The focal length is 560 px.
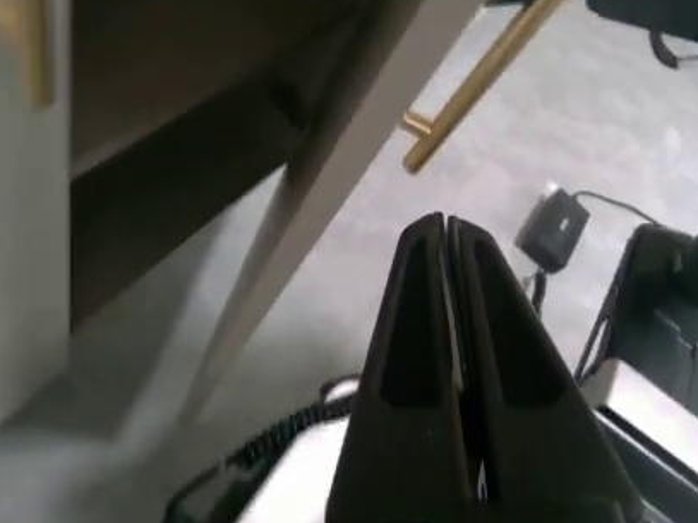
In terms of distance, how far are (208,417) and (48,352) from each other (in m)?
0.237

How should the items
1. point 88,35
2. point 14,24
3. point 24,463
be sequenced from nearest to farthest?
1. point 14,24
2. point 88,35
3. point 24,463

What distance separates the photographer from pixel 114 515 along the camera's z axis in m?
0.614

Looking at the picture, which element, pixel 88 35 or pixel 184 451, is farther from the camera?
pixel 184 451

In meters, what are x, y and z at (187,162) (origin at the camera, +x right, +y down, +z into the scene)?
(-0.195, -0.122, 0.704)

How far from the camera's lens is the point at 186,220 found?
2.206ft

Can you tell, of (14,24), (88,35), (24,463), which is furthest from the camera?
(24,463)

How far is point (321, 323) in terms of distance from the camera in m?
0.820

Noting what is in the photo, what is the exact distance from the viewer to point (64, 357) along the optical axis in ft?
1.844

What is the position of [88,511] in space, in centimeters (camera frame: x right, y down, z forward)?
(-27.1, 26.2, 60.6)

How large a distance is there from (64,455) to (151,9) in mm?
465

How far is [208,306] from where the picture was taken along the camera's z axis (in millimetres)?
763

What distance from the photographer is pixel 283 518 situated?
45.8 centimetres

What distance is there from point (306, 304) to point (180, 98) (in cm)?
44.8

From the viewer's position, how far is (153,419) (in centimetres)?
67.4

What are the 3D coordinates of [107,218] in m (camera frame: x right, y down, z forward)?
(-0.259, -0.047, 0.629)

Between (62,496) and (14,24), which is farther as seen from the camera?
(62,496)

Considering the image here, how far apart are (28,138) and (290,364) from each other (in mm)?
546

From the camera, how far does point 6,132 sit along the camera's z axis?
10.07 inches

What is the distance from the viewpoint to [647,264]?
1.565 ft

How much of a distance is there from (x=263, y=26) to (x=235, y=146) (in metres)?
0.273

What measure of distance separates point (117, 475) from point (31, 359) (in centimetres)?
21.0
